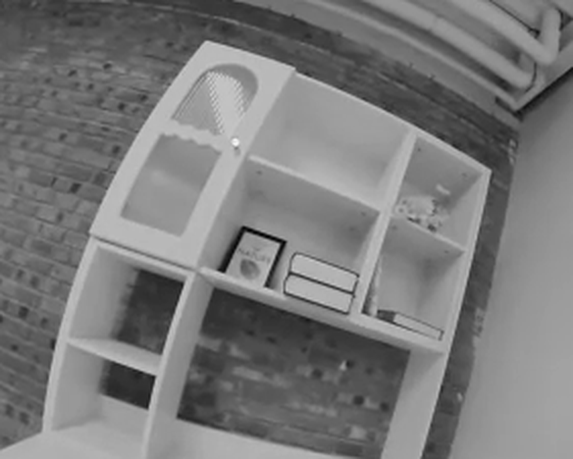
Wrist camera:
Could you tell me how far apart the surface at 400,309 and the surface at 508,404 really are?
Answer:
53.1 centimetres
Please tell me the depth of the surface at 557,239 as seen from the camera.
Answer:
86.0 centimetres
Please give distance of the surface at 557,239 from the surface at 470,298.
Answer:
44.1 centimetres
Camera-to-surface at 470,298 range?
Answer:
111.9 centimetres
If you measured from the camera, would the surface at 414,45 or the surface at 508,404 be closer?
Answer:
The surface at 508,404
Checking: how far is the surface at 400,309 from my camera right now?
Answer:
102.0 centimetres
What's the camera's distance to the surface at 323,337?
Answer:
105.5 centimetres
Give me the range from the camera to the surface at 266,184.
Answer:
101.9 centimetres
